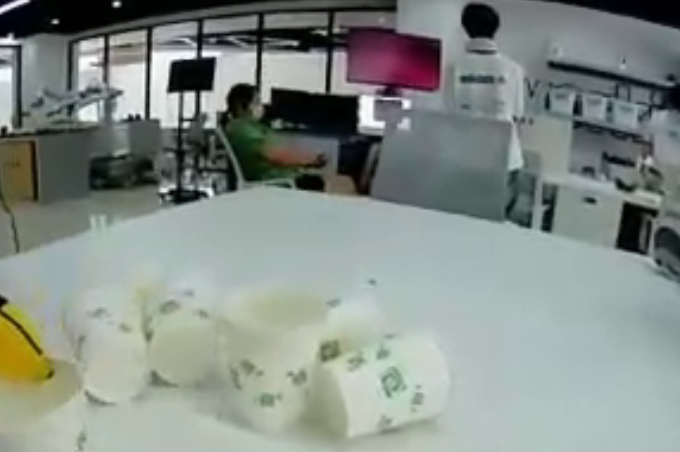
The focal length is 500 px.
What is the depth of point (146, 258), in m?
0.708
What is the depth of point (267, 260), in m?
0.720
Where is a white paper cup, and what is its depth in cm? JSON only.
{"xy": [272, 329], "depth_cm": 31.3}
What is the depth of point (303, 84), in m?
5.161
